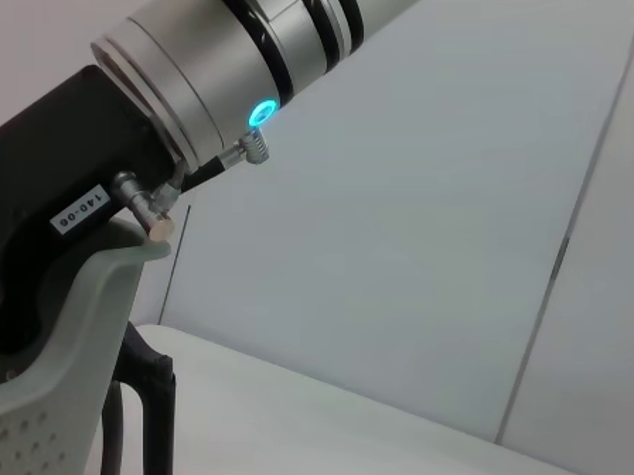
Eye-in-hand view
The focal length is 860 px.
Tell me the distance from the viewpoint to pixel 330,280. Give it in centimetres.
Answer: 91.7 cm.
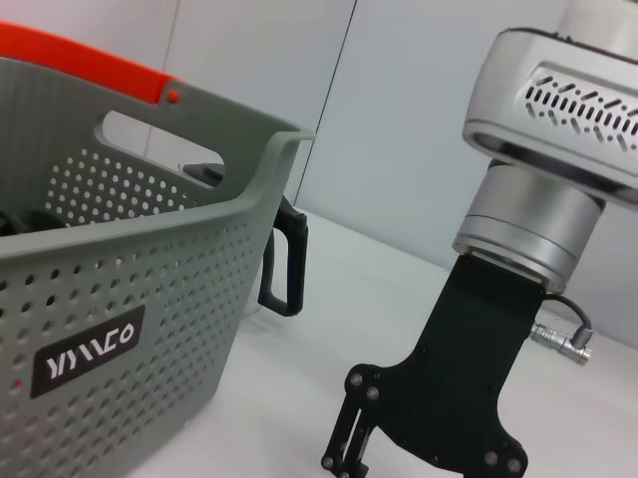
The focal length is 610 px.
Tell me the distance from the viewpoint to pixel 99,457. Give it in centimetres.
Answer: 28.2 cm.
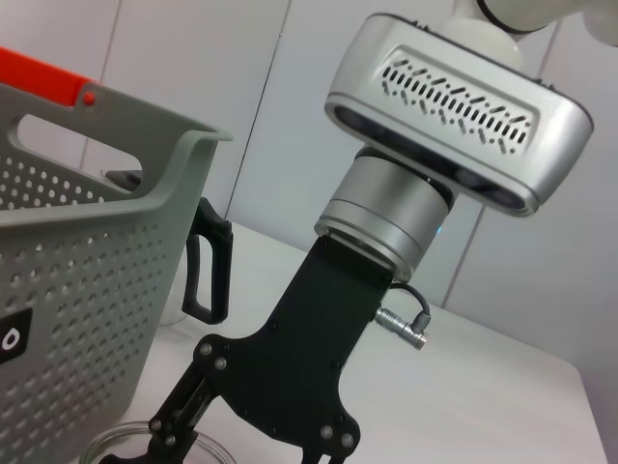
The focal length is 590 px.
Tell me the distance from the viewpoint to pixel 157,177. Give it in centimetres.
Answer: 39.5 cm.
